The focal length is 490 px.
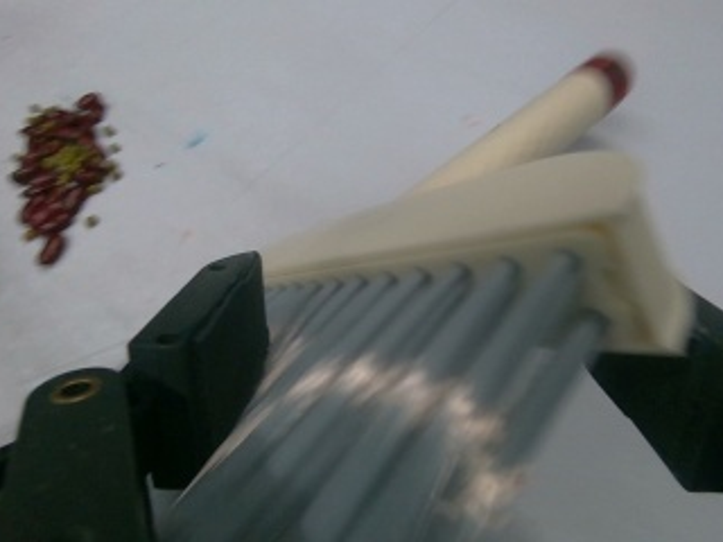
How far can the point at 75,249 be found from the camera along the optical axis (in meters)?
0.225

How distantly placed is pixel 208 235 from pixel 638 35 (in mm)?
251

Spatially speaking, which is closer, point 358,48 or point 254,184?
point 254,184

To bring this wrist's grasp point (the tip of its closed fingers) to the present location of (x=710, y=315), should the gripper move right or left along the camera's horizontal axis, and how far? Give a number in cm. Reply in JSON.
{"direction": "right", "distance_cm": 3.9}

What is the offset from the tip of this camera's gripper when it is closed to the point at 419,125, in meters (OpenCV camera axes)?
(0.014, -0.079, 0.130)

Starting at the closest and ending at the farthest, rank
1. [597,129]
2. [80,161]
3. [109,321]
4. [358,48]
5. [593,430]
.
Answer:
1. [593,430]
2. [109,321]
3. [597,129]
4. [80,161]
5. [358,48]

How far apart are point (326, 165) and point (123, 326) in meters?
0.112

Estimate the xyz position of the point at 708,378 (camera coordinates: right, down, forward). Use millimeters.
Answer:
(49, 15, 66)

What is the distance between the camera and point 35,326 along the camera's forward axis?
0.678 ft

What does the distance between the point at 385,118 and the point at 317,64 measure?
0.061 m

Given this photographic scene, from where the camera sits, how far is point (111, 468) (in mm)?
55

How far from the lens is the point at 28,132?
0.271 metres

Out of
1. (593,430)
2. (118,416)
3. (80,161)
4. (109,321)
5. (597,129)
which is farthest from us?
(80,161)

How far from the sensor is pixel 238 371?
85 millimetres

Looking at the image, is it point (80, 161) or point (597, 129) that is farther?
point (80, 161)

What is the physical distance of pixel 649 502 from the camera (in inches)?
5.78

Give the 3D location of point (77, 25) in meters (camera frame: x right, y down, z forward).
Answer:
(-0.182, -0.158, 0.323)

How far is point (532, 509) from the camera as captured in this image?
0.150 metres

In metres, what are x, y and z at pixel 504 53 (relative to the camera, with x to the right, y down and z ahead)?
(0.079, -0.119, 0.264)

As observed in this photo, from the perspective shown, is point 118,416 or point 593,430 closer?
point 118,416

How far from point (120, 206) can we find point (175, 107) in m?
0.068

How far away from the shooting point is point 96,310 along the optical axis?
8.15 inches

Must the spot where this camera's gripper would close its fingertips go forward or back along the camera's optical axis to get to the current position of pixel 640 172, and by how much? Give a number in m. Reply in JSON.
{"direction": "forward", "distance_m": 0.077}

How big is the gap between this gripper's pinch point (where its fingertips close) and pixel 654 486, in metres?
0.106

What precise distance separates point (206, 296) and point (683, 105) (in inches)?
9.87

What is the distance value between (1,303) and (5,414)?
0.170ft

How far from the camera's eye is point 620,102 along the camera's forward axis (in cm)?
23.5
